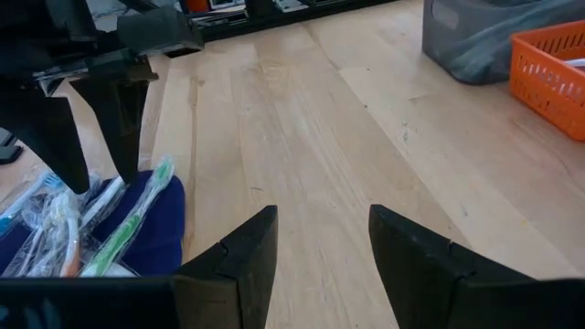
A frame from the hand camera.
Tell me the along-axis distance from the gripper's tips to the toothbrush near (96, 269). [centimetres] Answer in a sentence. Along the tool axis, the toothbrush near (96, 269) sits beyond the tool tip by 6.3 centimetres.
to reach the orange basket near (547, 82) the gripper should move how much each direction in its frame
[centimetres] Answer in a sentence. Using the gripper's own axes, the move from the fingertips to the orange basket is 20.7 centimetres to the right, 3.4 centimetres up and 16.6 centimetres forward.
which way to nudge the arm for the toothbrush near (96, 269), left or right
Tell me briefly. The toothbrush near (96, 269) lies to the gripper's left.
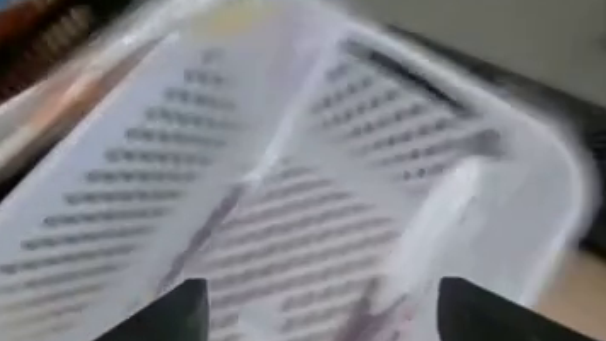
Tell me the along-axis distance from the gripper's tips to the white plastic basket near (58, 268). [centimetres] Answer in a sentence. Along the tool axis, the white plastic basket sits beyond the tool tip by 9.4 centimetres.
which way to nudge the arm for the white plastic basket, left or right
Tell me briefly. The white plastic basket lies to the gripper's left.
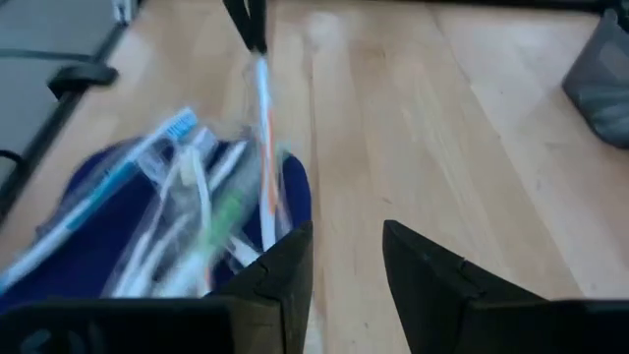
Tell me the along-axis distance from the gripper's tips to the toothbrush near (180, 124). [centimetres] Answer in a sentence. Along the tool axis, the toothbrush near (180, 124) sits beyond the tool tip by 16.2 centimetres.
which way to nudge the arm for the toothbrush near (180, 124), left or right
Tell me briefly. The toothbrush near (180, 124) lies to the gripper's left.
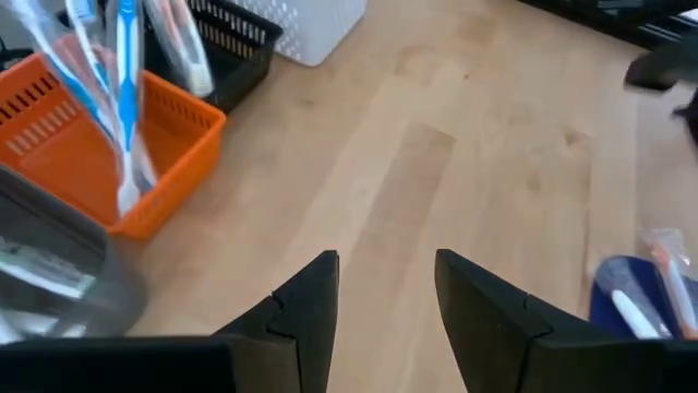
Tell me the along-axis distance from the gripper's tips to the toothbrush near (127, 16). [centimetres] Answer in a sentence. Along the tool axis, the toothbrush near (127, 16) sits beyond the tool tip by 19.7 centimetres.
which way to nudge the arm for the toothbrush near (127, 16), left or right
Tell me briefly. The toothbrush near (127, 16) lies to the gripper's left.
